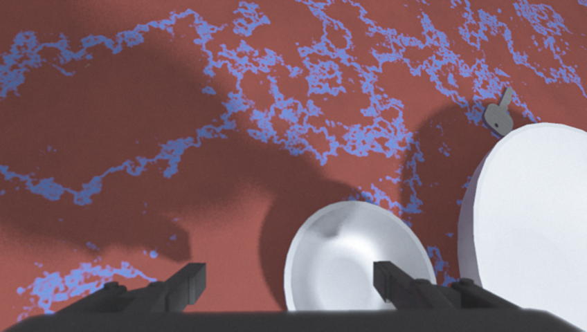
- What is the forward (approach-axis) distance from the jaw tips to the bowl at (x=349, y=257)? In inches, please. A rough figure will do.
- About 2 inches along the axis.
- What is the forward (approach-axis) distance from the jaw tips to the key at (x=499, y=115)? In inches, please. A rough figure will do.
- About 5 inches along the axis.
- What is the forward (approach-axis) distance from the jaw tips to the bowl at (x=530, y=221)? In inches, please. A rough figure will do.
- About 4 inches along the axis.
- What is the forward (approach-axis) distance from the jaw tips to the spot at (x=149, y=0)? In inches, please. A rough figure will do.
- About 3 inches along the axis.
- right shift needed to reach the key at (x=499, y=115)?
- Yes
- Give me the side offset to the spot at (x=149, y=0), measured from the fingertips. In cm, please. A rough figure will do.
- Approximately 9 centimeters to the left.
